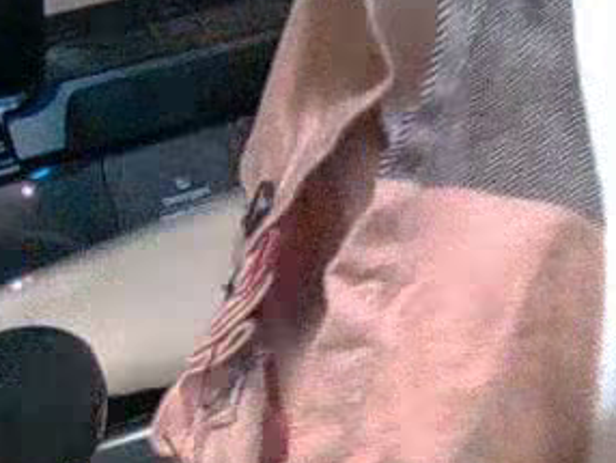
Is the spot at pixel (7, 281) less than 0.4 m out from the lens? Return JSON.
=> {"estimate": false}
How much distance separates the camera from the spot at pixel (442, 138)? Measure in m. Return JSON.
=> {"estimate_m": 0.114}
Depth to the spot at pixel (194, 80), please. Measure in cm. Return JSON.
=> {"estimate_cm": 62.9}
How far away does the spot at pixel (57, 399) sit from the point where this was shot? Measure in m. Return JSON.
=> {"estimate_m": 0.090}
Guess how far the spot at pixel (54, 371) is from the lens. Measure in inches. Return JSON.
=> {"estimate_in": 3.5}
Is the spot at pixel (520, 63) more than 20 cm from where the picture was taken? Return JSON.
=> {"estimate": false}
